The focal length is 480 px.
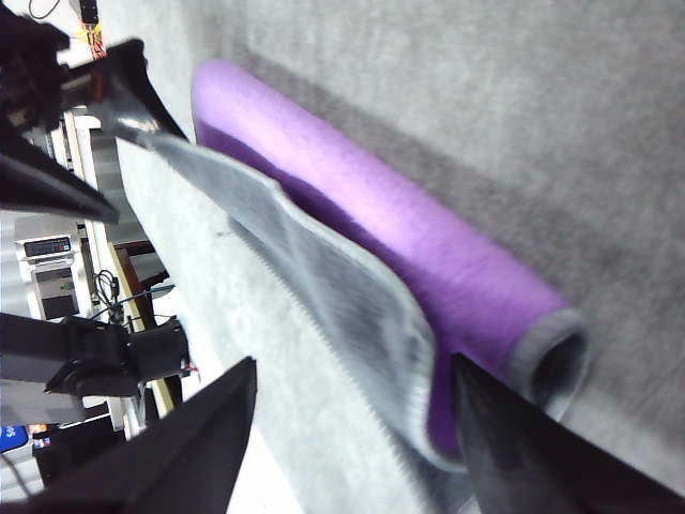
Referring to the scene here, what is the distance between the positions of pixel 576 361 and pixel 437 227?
0.052 meters

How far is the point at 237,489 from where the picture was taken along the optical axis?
50.0cm

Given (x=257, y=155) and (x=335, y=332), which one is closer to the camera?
(x=335, y=332)

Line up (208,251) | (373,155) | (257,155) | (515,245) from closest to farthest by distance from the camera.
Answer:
(515,245) → (373,155) → (257,155) → (208,251)

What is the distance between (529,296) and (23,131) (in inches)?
10.03

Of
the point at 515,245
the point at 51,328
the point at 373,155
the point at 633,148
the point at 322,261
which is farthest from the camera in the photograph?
the point at 51,328

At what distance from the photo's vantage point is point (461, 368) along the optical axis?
4.58 inches

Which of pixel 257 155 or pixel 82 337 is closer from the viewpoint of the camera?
pixel 257 155

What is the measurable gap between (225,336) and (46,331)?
0.853 ft

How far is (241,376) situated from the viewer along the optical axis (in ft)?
0.363

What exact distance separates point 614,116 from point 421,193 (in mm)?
65

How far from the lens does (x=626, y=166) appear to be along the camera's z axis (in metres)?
0.103

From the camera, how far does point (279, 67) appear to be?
23.8cm

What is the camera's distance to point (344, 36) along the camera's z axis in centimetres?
18.5

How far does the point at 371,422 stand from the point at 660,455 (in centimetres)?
13.1

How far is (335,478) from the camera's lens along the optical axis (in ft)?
0.881

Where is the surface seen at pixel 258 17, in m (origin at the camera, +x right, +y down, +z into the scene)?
(-0.048, -0.122, 0.249)

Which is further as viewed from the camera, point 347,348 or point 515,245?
point 347,348

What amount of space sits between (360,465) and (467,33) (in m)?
0.198

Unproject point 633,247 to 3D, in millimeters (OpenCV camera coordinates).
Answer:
(61, -2, 105)

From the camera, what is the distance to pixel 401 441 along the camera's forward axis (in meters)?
0.202

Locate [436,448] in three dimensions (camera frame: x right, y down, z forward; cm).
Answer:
(2.5, 5.6, 14.1)

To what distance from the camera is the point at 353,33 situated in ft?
0.589
